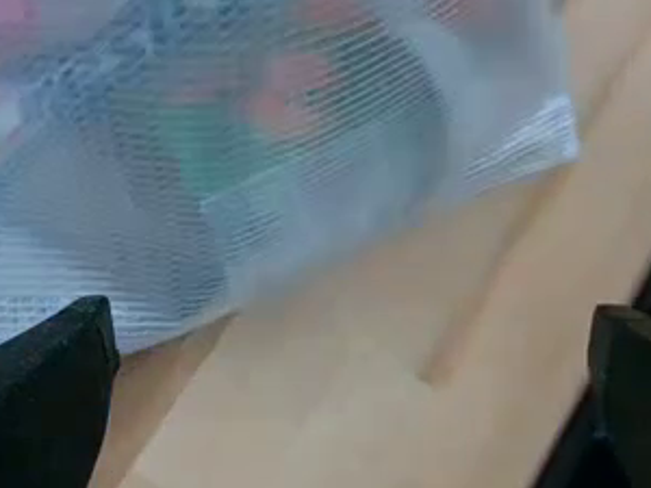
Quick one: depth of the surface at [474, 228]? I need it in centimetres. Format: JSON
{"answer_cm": 27.8}
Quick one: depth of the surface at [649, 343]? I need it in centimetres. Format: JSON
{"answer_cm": 9.3}
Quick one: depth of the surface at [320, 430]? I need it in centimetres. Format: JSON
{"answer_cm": 25.7}
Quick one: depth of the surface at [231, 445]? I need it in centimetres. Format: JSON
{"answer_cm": 24.3}
